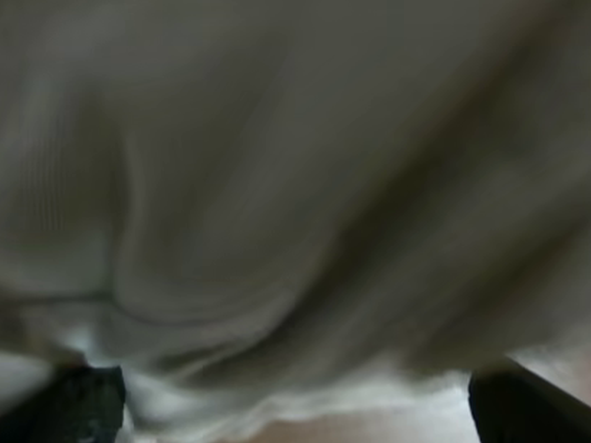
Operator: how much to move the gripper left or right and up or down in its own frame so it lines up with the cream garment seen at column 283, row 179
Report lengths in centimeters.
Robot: 0.2 centimeters to the left; 4.1 centimeters up
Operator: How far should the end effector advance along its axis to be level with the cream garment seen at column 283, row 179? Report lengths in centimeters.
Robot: about 0.6 centimeters
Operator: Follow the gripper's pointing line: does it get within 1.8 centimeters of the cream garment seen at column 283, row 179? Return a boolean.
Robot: false
